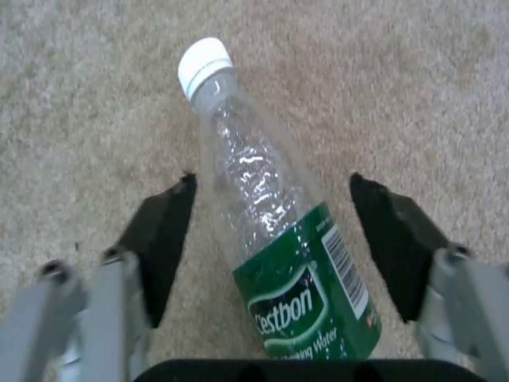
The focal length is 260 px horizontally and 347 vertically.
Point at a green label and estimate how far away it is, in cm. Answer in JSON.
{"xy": [303, 288], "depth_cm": 11.4}
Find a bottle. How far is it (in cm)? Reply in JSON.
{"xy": [310, 305], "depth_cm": 11.3}
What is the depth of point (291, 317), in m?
0.114
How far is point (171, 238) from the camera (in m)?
0.095
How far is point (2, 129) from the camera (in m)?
0.177
